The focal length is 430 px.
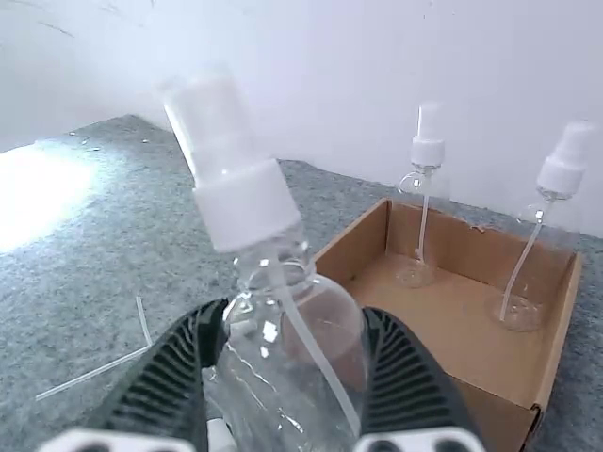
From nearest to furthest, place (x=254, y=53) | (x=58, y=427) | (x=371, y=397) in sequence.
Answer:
(x=371, y=397)
(x=58, y=427)
(x=254, y=53)

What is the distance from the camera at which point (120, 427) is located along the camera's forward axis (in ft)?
0.267

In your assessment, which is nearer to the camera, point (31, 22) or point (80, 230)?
point (80, 230)

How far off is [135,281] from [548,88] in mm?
392

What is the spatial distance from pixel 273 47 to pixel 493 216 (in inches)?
11.95

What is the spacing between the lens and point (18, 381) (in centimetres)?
27.8

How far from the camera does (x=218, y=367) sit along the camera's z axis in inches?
4.60

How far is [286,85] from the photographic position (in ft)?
1.662

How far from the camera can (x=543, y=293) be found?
0.952ft

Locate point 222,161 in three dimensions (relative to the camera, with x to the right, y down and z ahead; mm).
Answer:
(-18, -15, 103)

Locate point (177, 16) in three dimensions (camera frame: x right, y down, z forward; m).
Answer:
(-0.151, -0.262, 0.541)

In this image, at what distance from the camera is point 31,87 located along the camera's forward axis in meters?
0.779

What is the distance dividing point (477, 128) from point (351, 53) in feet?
0.489

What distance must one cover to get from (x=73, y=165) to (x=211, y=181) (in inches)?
20.68

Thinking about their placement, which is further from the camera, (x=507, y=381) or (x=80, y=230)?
(x=80, y=230)

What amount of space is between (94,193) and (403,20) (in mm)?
376

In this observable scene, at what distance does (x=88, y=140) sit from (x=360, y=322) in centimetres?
60.7

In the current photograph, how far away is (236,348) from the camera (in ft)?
0.383

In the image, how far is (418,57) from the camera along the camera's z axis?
0.415m

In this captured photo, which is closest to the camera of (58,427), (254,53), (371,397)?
(371,397)

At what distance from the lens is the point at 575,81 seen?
361 millimetres

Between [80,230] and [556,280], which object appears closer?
[556,280]

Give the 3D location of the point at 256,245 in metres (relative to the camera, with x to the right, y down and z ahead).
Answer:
(-0.010, 0.006, 0.108)
